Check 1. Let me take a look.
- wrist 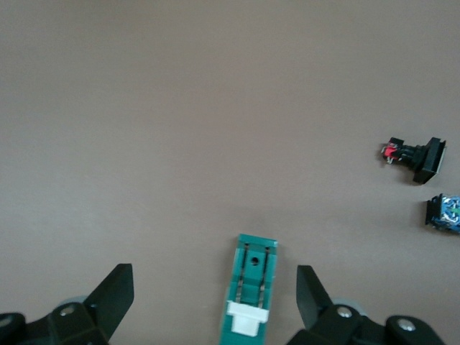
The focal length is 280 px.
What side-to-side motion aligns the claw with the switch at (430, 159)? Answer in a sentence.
The sideways correction needed to align the end effector with the switch at (430, 159) is 249 millimeters right.
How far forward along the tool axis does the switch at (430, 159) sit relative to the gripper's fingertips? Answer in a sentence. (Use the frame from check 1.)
Looking down the gripper's axis, the fingertips are behind the switch at (430, 159) by 176 millimeters.
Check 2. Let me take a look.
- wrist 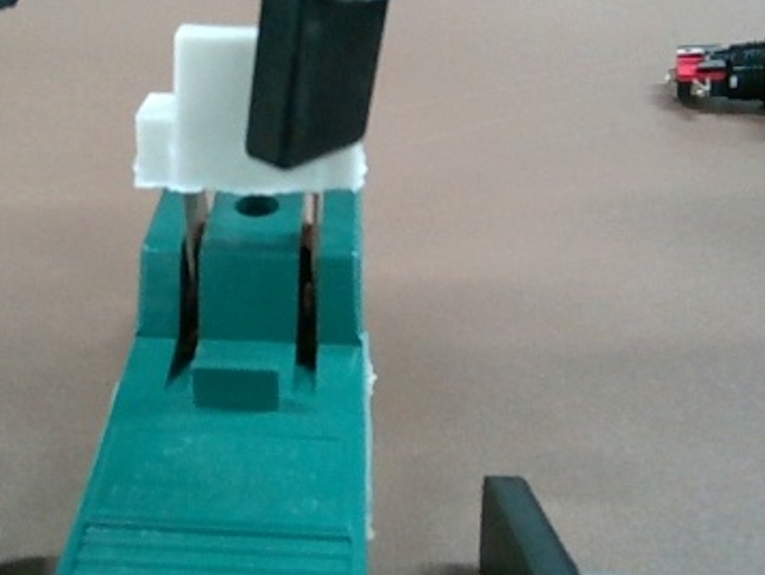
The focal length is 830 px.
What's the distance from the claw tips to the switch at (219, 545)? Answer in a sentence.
The Euclidean distance from the gripper fingertips to the switch at (219, 545) is 50 millimeters.
